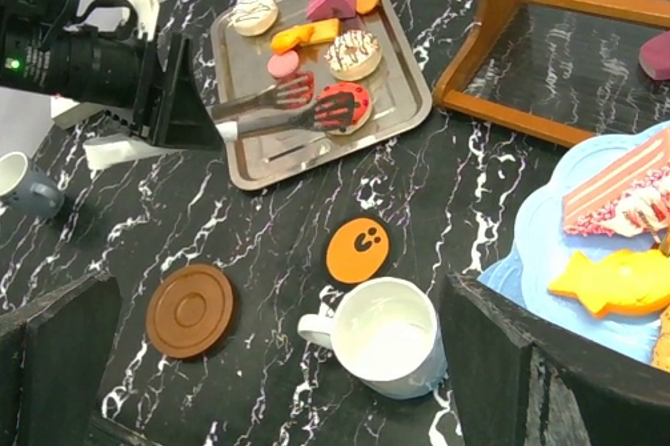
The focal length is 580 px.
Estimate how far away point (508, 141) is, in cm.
60.9
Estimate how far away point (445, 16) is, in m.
0.728
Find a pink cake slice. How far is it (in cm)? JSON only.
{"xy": [333, 3], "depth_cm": 77.6}
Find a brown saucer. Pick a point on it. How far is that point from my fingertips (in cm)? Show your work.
Where the fingertips would meet: pixel (274, 285), depth ≈ 14.9 cm
Brown saucer: pixel (192, 300), depth ≈ 65.3 cm
Ahead = object depth - fingertip depth = 65.3 - 14.9 = 50.4 cm
Right of the fingertips ≈ -11.9 cm
Down from the fingertips ≈ 7.7 cm
Total distance = √(ahead² + right² + down²) = √(50.4² + (-11.9)² + 7.7²) = 52.4 cm
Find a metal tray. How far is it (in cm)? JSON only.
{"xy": [269, 157], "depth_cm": 72.0}
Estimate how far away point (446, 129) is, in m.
0.644
